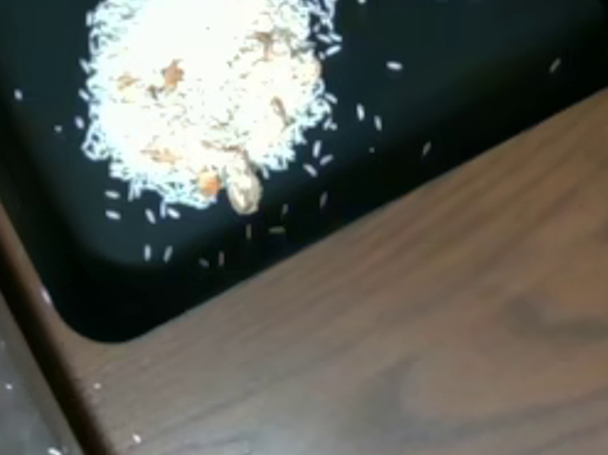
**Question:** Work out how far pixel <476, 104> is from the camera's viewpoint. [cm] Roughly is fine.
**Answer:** I'd estimate 35 cm.

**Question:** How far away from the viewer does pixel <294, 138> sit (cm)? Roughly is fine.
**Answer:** Close to 35 cm.

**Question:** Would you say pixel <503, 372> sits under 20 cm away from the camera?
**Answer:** no

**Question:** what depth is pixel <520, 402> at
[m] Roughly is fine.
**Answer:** I'd estimate 0.35 m.

